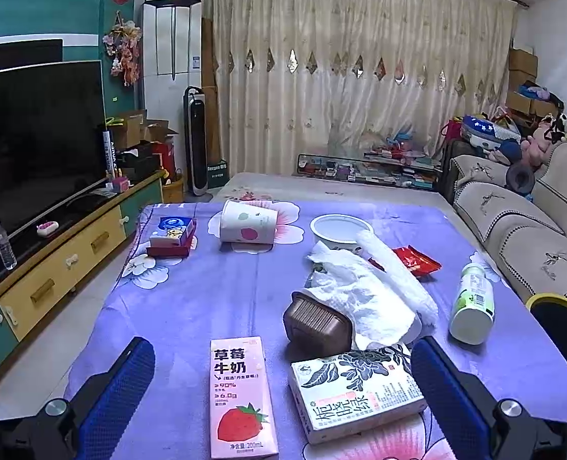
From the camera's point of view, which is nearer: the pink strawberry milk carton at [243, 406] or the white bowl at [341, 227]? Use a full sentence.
Looking at the pink strawberry milk carton at [243, 406] and the white bowl at [341, 227], what sits nearer the lens is the pink strawberry milk carton.
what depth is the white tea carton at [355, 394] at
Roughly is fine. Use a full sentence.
From the viewpoint of this photo, the white tea carton at [355, 394] is 10 inches away.
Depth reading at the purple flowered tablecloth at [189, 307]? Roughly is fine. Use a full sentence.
The photo places the purple flowered tablecloth at [189, 307] at a depth of 15 inches.
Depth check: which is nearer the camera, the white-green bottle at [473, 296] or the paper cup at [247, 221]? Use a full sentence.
In the depth comparison of the white-green bottle at [473, 296] and the paper cup at [247, 221], the closer one is the white-green bottle.
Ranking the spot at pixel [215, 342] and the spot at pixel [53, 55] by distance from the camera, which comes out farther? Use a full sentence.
When the spot at pixel [215, 342] and the spot at pixel [53, 55] are compared by camera distance, the farther is the spot at pixel [53, 55].
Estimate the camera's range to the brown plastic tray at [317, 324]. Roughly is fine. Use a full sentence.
Looking through the camera, the brown plastic tray at [317, 324] is about 11 inches away.
